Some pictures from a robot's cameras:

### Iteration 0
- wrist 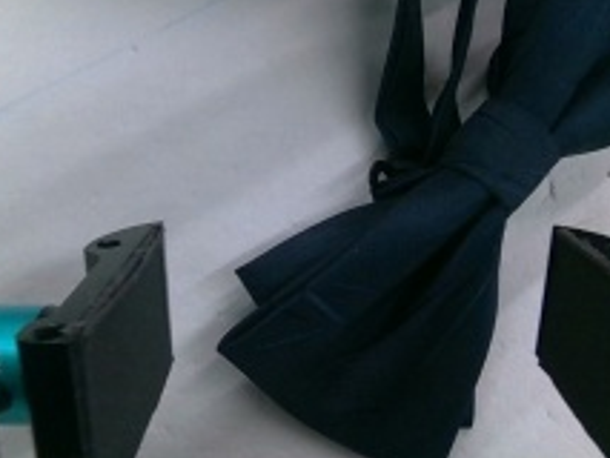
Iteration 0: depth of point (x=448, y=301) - 11.2 centimetres

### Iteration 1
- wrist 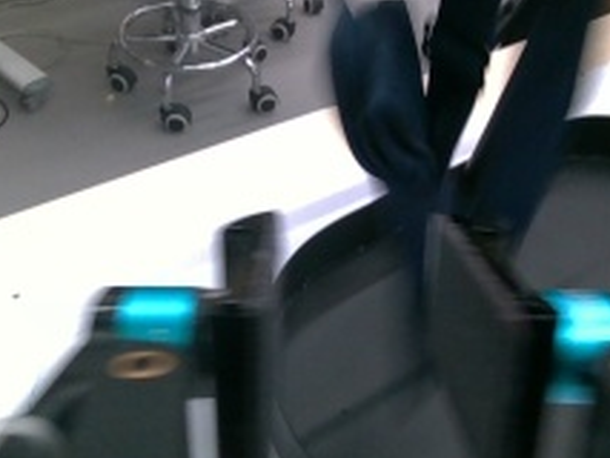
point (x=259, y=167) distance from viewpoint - 37.0 centimetres
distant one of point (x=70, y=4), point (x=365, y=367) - point (x=70, y=4)
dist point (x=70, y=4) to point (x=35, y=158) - 69.6 centimetres

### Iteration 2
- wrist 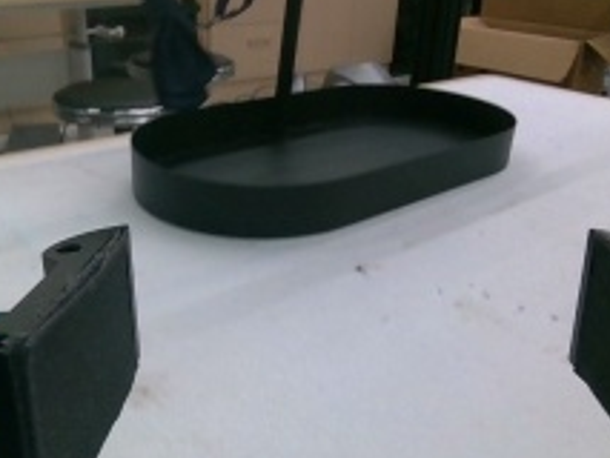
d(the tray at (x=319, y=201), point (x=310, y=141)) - 17.1 centimetres
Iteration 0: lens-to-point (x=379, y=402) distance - 11.4 centimetres
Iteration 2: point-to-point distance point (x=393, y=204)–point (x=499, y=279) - 8.5 centimetres
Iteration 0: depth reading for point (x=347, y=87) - 13.7 centimetres
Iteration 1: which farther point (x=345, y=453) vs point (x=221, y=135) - point (x=221, y=135)
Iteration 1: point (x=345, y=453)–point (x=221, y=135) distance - 123.9 centimetres
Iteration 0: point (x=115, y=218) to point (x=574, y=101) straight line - 8.9 centimetres
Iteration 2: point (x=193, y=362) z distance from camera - 22.7 centimetres
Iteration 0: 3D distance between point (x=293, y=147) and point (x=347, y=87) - 2.0 centimetres
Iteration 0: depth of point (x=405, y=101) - 13.4 centimetres
